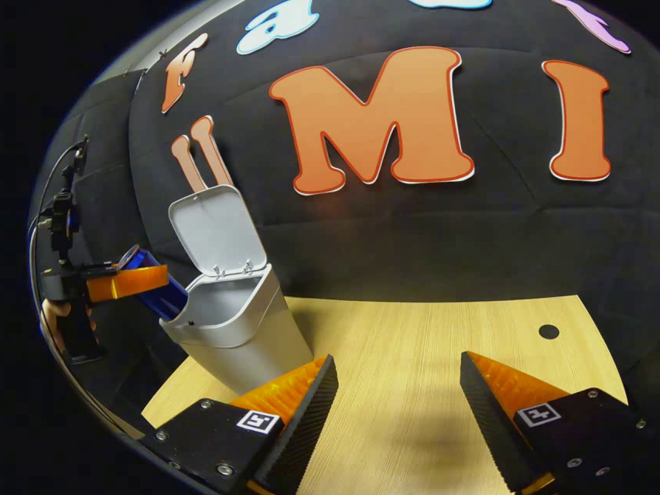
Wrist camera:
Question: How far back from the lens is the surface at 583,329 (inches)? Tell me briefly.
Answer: Looks like 13.2 in.

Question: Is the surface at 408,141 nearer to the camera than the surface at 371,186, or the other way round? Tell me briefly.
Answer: The surface at 408,141, by the look of it.

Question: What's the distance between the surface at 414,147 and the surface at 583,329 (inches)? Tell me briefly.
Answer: They're about 25.0 in apart.

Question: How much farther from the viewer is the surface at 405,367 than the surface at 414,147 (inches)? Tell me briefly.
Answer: 4.0 in farther.

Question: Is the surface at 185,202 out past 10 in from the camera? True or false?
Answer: true

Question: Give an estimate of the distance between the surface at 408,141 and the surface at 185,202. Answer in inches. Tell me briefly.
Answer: About 16.7 in, straight-line.

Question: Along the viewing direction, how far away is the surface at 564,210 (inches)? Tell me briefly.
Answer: It's about 12.7 in away.

